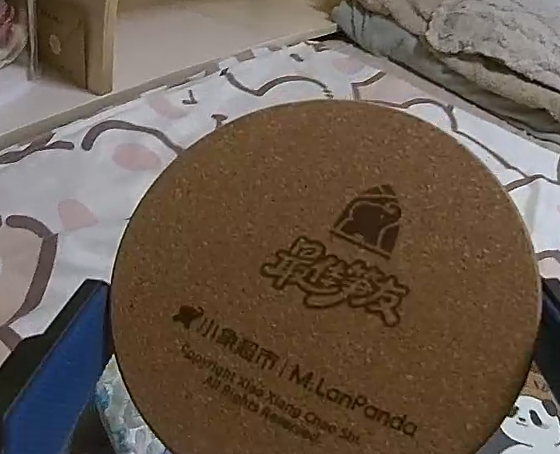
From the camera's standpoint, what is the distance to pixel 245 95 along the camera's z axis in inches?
24.53

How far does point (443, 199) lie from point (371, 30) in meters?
0.855

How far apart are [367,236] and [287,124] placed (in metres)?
0.035

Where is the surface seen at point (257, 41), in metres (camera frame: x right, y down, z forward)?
(-0.038, -0.292, 0.736)

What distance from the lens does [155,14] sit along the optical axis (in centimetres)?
74.7

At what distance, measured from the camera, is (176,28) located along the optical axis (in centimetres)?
72.0

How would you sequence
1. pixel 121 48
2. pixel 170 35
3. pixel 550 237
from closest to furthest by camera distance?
pixel 550 237
pixel 121 48
pixel 170 35

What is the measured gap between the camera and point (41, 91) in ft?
1.551

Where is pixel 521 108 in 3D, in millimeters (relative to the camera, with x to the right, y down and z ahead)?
(435, -202, 790)

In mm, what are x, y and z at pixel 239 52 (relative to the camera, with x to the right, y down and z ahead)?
(-61, -250, 676)

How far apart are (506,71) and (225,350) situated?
0.843 m

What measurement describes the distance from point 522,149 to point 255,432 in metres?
0.741

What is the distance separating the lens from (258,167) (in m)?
0.114

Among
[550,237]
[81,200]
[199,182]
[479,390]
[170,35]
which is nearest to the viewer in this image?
[479,390]

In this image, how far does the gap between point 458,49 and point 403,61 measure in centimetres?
10.8

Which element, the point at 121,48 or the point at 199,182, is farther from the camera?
the point at 121,48

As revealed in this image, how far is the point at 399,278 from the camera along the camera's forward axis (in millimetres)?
101

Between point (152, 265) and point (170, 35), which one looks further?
point (170, 35)

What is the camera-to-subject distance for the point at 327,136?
0.115 m

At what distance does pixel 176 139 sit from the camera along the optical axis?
49.6cm

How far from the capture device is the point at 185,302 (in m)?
0.106

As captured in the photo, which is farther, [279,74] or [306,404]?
[279,74]

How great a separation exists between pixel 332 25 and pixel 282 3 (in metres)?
0.157
